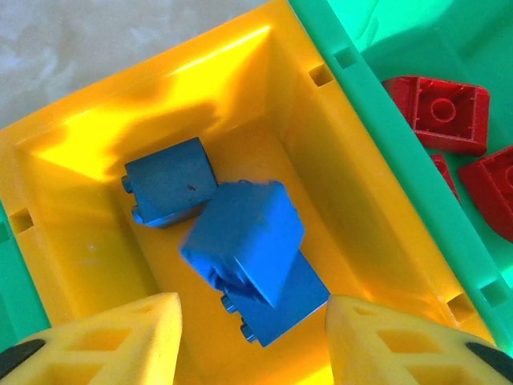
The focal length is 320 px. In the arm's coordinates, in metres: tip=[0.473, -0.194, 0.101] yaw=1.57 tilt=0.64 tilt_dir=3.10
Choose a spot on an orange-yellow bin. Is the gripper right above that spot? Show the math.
Orange-yellow bin: pixel (337, 200)
Spot straight below the gripper: (251, 299)
Offset right in the image ≈ 0.039 m
Offset up in the image ≈ 0.040 m
Image right, in the arm's axes = (cos(yaw), sin(yaw)) = (cos(1.57), sin(1.57)) = (0.001, 1.000)
Image up, in the arm's axes = (-sin(yaw), cos(yaw)) = (-1.000, 0.001)
Move = offset right * image right + offset up * image up = 0.039 * (0.001, 1.000) + 0.040 * (-1.000, 0.001) = (-0.040, 0.039) m
Target = tip + move = (0.473, -0.194) + (-0.040, 0.039) = (0.433, -0.155) m
Length of the move = sqrt((-0.040)^2 + 0.039^2) = 0.056 m
Lined up (within 0.02 m)? 0.056 >= 0.02, so no
